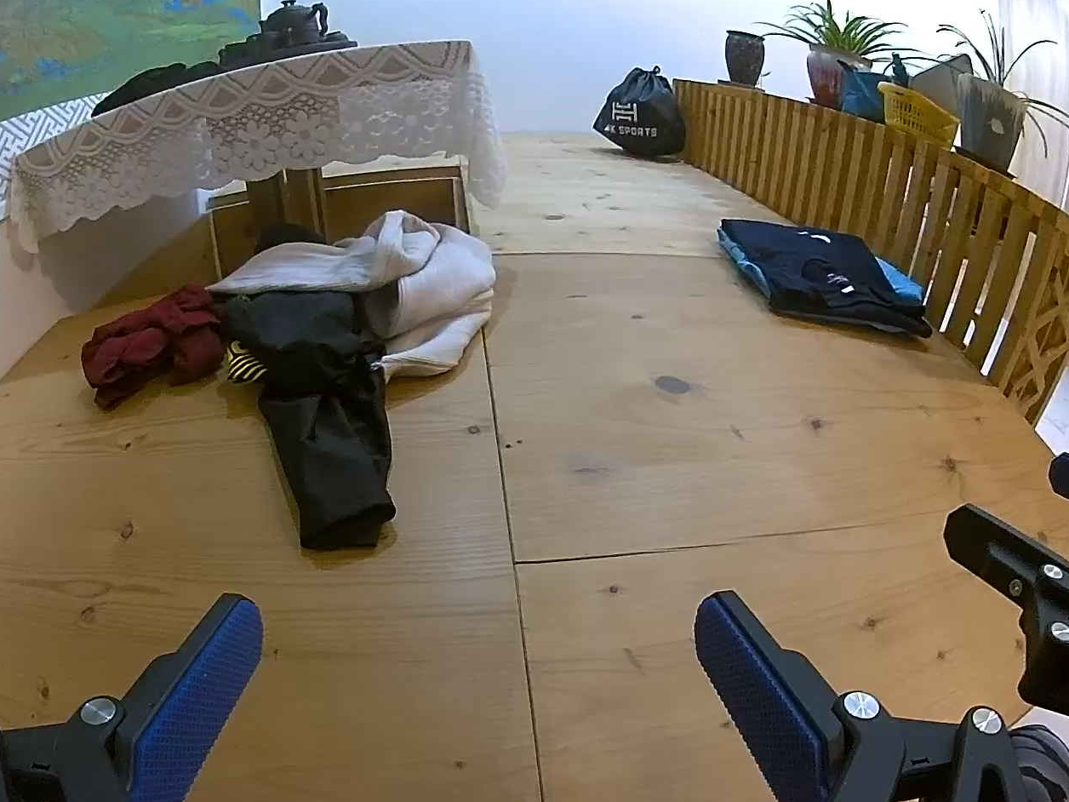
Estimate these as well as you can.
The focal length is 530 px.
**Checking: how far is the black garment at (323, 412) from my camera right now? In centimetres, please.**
I'd say 37.6 centimetres.

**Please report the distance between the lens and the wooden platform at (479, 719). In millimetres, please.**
Roughly 226 millimetres from the viewpoint.

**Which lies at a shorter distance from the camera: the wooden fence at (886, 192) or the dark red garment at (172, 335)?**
It's the dark red garment.

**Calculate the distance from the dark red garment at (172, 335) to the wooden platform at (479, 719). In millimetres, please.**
They're about 445 millimetres apart.

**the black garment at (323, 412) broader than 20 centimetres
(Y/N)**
N

